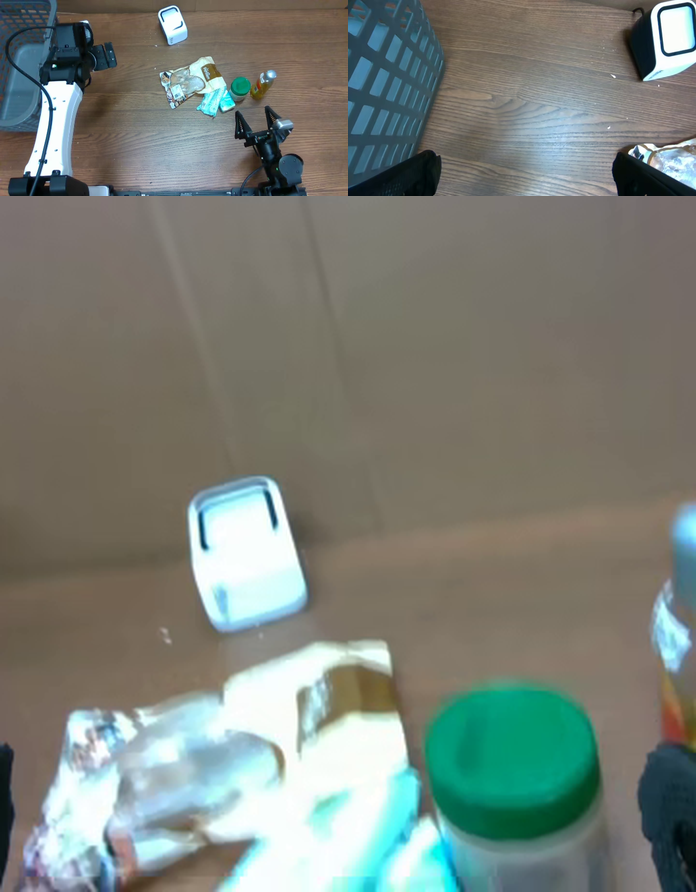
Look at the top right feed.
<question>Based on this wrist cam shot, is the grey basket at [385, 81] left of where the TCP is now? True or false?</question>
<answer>True.</answer>
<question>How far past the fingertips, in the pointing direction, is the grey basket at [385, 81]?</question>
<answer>9.1 cm.</answer>
